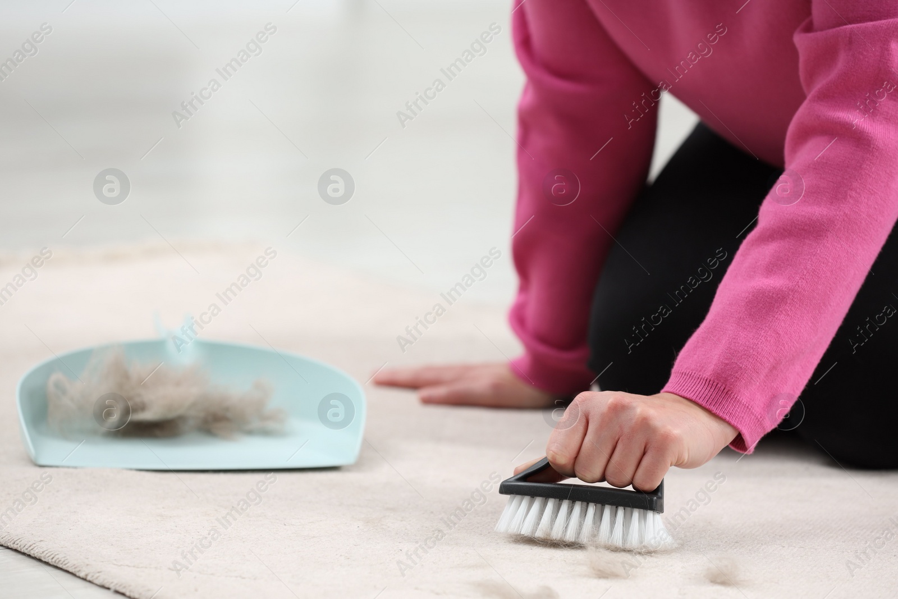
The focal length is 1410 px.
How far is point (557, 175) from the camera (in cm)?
120.7
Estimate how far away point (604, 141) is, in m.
1.189
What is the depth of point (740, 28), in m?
0.982
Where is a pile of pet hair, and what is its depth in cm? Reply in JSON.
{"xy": [156, 399], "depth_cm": 101.0}
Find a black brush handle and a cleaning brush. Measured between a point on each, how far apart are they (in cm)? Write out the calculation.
Black brush handle: at (582, 490), depth ≈ 78.4 cm
Cleaning brush: at (583, 513), depth ≈ 81.4 cm
Gap in the image plane ≈ 1.8 cm
Depth gap = 81.4 − 78.4 = 3.0 cm
Distance = √(gap in the image plane² + depth gap²) = √(1.8² + 3.0²) = 3.5 cm
